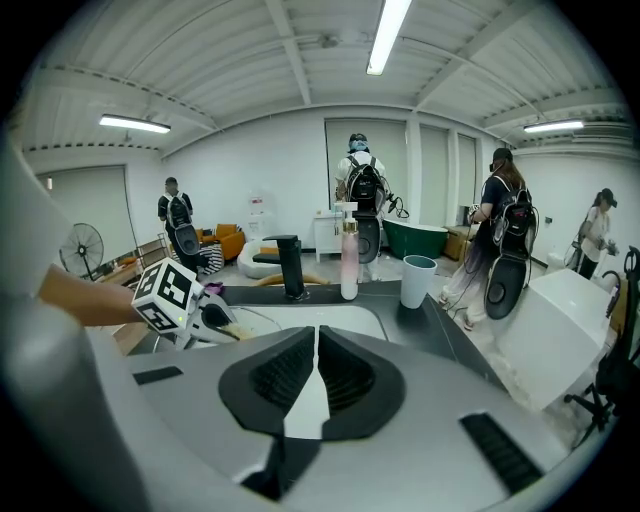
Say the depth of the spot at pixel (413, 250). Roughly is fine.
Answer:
Roughly 222 centimetres.
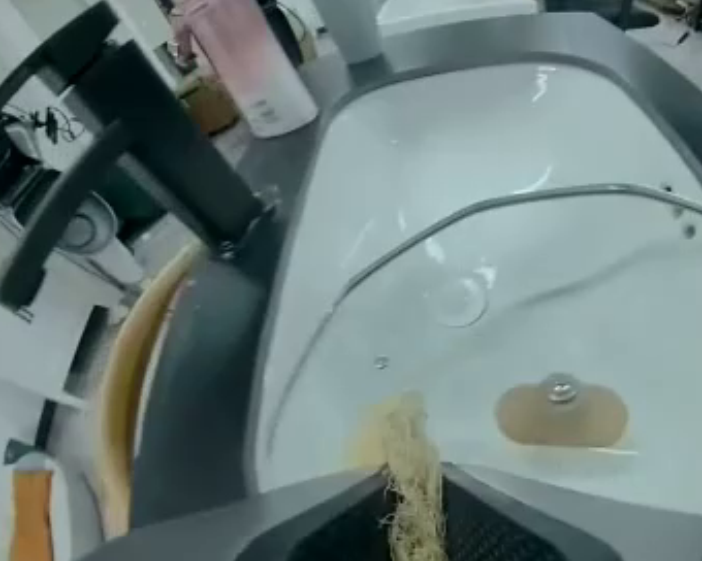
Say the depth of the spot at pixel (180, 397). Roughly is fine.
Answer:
Roughly 19 centimetres.
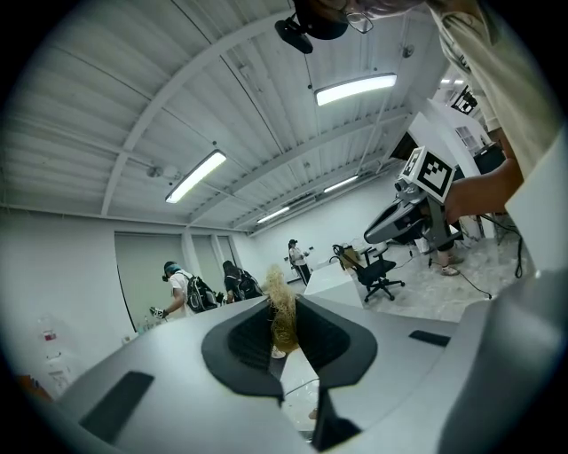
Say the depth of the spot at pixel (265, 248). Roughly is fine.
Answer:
Roughly 438 centimetres.
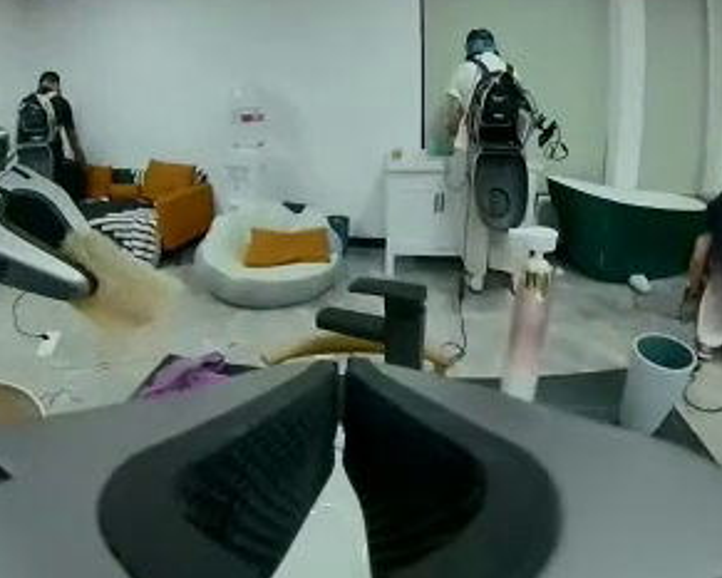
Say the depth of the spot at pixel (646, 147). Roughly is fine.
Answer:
Roughly 247 centimetres.
